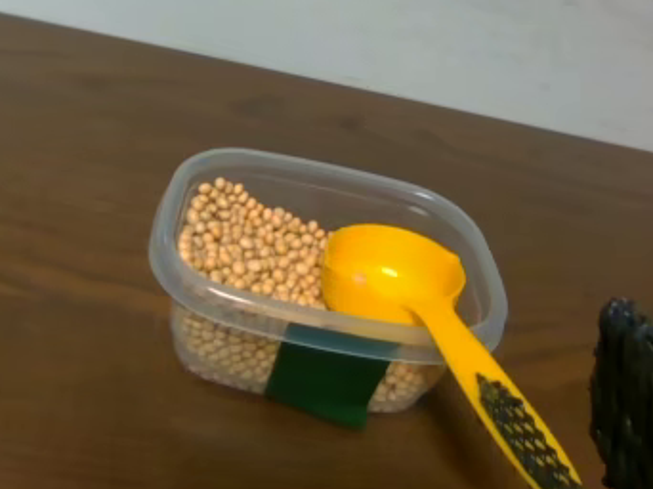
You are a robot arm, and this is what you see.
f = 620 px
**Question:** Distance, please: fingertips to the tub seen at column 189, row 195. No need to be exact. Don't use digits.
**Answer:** twenty-one centimetres

